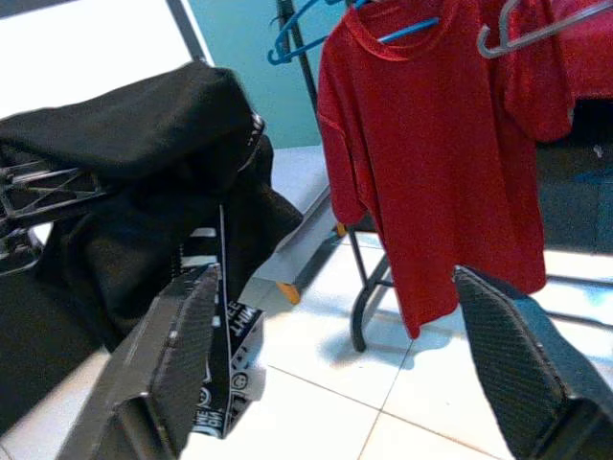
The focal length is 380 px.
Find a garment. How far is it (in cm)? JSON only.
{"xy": [431, 125], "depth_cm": 61.5}
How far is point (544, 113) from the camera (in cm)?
59.5
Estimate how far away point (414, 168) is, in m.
0.652
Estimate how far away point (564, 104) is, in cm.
59.0
